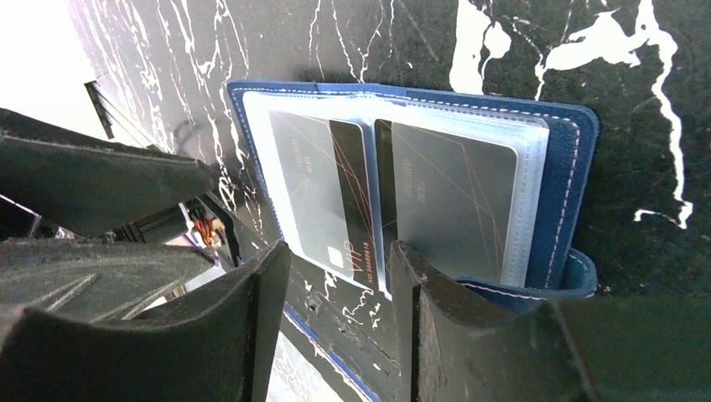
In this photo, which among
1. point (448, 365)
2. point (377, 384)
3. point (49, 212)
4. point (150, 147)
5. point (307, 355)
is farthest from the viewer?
point (150, 147)

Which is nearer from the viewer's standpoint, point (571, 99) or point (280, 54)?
point (571, 99)

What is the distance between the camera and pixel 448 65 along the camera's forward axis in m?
0.111

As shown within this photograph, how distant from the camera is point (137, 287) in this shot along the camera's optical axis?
131 mm

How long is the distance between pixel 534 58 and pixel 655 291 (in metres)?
0.070

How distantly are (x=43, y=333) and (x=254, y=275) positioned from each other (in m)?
0.067

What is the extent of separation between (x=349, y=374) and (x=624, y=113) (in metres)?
0.265

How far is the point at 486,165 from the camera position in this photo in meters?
0.106

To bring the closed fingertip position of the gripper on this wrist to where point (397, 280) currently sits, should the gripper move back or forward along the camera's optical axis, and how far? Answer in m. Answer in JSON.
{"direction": "back", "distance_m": 0.031}

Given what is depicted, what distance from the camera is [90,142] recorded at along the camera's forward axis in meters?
0.144

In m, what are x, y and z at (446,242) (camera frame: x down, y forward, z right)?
(0.014, 0.131, 0.032)

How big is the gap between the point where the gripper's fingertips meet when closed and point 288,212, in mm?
55

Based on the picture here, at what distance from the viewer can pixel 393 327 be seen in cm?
20.4

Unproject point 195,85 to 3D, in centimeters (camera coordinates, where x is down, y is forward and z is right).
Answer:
(-8.6, 26.1, -11.6)

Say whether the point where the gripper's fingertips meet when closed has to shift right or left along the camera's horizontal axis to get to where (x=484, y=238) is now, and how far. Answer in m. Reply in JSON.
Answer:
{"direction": "right", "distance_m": 0.049}

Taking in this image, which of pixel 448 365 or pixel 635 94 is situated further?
pixel 635 94

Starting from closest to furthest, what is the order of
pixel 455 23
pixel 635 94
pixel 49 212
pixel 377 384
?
pixel 635 94
pixel 455 23
pixel 49 212
pixel 377 384

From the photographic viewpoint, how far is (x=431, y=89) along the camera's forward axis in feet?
0.392

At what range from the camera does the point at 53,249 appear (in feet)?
0.368

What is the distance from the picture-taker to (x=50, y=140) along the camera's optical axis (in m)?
0.137

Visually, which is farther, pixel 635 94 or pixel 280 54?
pixel 280 54

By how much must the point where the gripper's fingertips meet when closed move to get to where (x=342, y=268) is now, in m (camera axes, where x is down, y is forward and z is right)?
(0.015, 0.038, 0.001)

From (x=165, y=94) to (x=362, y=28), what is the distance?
0.259 m

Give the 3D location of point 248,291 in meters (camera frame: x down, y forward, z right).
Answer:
(0.022, 0.093, -0.028)

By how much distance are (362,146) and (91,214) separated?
0.125 metres

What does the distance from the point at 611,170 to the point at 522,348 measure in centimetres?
7.2

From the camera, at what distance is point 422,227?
136 millimetres
